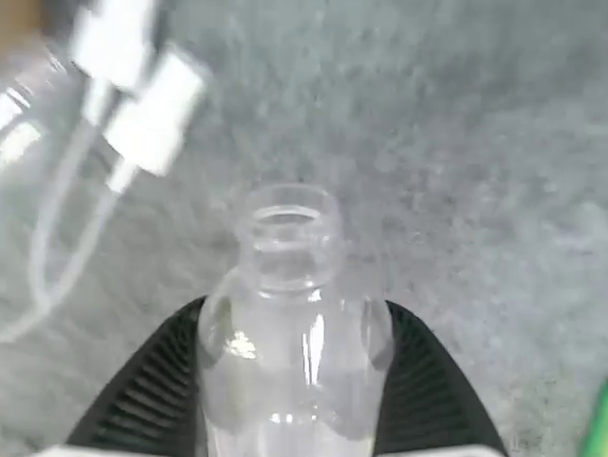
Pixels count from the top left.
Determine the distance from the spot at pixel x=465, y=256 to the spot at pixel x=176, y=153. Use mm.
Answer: 132
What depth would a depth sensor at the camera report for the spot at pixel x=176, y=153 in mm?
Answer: 198
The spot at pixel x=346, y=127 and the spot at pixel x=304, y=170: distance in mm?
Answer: 25
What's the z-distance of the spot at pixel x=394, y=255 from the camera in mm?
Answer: 213
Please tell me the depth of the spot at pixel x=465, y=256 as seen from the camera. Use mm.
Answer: 212
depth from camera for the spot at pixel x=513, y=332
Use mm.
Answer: 227
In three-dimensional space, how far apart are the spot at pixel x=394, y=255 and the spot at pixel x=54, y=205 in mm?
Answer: 148
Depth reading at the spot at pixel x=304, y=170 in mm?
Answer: 199
